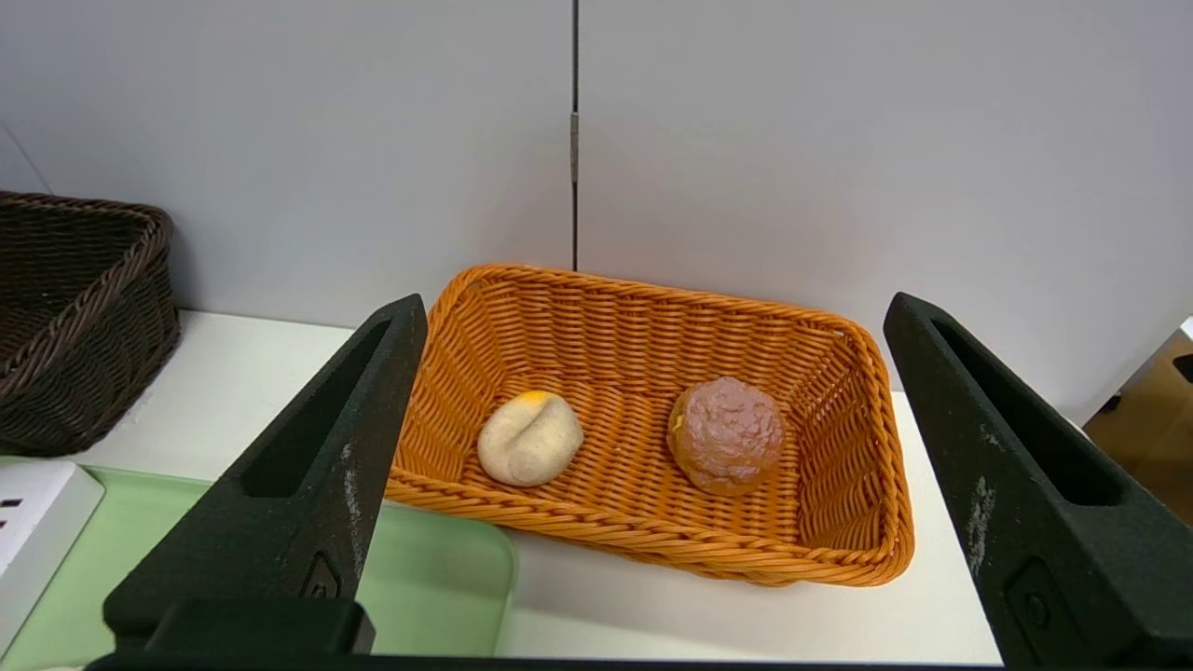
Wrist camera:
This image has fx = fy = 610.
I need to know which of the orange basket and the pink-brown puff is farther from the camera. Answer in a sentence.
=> The pink-brown puff is the more distant one.
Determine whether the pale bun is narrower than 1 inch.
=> No
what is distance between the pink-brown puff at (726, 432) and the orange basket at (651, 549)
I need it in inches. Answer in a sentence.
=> I'd say 3.9 inches.
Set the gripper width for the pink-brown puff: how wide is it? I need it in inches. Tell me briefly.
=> 2.8 inches or so.
